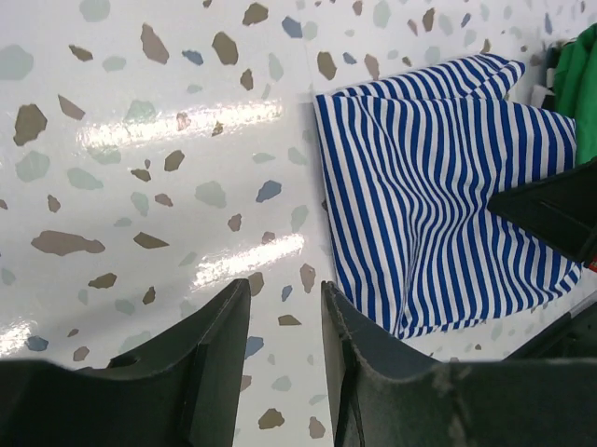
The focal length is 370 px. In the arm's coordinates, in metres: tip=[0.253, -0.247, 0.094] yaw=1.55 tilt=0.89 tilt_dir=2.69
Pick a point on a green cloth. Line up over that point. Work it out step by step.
Green cloth: pixel (575, 79)
Going straight down, the gripper lands at: (224, 257)
Error right in the image ≈ 0.314 m
Error up in the image ≈ 0.150 m
Image right, in the arm's axes = (cos(yaw), sin(yaw)) = (cos(1.55), sin(1.55)) = (0.021, 1.000)
Image up, in the arm's axes = (-sin(yaw), cos(yaw)) = (-1.000, 0.021)
Move = error right · image right + error up · image up = 0.314 · (0.021, 1.000) + 0.150 · (-1.000, 0.021) = (-0.143, 0.317) m
Goal = tip + move = (0.253, -0.247) + (-0.143, 0.317) = (0.110, 0.070) m
Length of the move = √((-0.143)² + 0.317²) = 0.348 m
Lined up already (within 0.02 m)? 0.348 ≥ 0.02, so no
